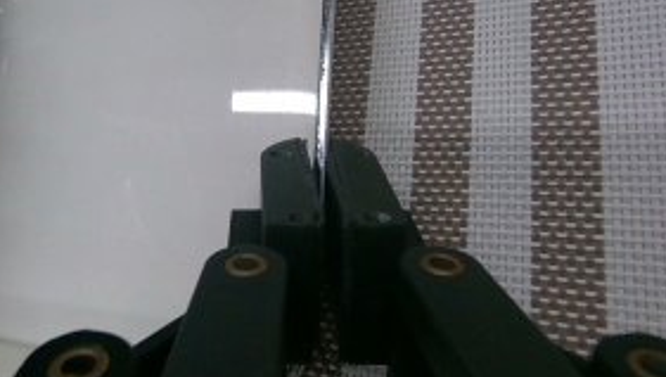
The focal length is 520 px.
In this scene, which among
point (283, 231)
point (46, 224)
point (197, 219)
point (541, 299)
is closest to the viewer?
point (283, 231)

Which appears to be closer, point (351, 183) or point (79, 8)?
point (351, 183)

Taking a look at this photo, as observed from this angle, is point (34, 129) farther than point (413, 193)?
Yes

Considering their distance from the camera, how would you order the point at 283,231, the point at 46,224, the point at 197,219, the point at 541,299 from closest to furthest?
the point at 283,231 < the point at 541,299 < the point at 197,219 < the point at 46,224

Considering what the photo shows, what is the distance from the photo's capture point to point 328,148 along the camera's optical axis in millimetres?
96

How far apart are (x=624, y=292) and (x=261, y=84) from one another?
0.288 feet

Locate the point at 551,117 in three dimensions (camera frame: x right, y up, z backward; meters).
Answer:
(0.042, 0.014, -0.105)

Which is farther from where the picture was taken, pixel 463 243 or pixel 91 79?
pixel 91 79

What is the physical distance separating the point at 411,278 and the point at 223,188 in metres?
0.07

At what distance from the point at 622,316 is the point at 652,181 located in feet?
0.08

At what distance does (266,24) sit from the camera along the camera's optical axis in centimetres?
13.6

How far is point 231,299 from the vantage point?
6.3cm

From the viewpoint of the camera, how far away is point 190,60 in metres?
0.15

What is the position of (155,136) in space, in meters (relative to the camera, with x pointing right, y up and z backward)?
(-0.052, 0.015, -0.145)

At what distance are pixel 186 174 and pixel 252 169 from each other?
0.02 m

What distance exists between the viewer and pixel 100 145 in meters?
0.15

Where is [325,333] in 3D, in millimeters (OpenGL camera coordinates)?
(-2, -29, -108)

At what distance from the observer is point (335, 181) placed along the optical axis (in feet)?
0.28

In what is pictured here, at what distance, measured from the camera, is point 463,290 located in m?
0.07

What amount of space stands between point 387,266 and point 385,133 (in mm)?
46

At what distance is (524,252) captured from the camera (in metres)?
0.10

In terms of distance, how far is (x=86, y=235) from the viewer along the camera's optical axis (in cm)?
14.7
